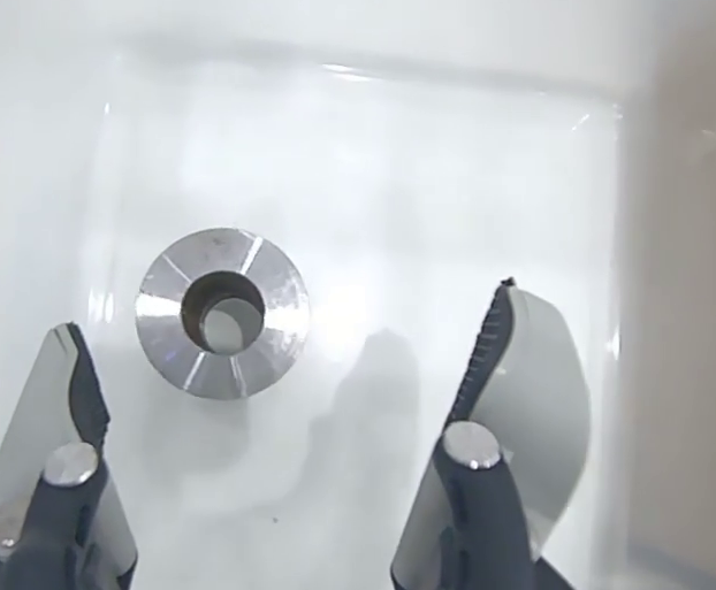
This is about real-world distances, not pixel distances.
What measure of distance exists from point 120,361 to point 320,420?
0.063 m

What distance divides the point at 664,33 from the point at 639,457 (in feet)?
0.399

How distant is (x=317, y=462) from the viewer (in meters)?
0.166

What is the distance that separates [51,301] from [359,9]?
0.122m

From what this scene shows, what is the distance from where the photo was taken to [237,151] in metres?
0.172

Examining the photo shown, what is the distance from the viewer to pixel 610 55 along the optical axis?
6.80 inches

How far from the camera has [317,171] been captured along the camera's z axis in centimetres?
17.5

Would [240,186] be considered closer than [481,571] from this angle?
No

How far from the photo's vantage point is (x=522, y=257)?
18.2 cm

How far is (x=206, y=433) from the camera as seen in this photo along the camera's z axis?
0.528ft

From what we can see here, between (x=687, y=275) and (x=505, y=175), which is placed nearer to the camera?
(x=687, y=275)

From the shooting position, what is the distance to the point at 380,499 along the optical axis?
0.549ft

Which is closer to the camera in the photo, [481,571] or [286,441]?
[481,571]

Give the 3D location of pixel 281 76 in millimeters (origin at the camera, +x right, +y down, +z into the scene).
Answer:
(-26, -70, 177)

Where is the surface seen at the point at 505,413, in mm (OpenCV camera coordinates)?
(24, 20, 96)

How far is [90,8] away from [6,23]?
0.129ft

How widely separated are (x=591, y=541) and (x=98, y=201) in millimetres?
186

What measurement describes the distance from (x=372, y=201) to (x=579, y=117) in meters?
0.075

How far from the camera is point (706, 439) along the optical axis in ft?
0.490

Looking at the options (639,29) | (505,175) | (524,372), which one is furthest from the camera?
(505,175)

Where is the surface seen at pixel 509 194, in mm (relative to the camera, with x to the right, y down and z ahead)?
(47, -32, 184)

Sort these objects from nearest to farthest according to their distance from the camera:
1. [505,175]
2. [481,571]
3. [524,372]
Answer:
[481,571] → [524,372] → [505,175]

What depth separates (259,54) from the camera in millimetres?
174
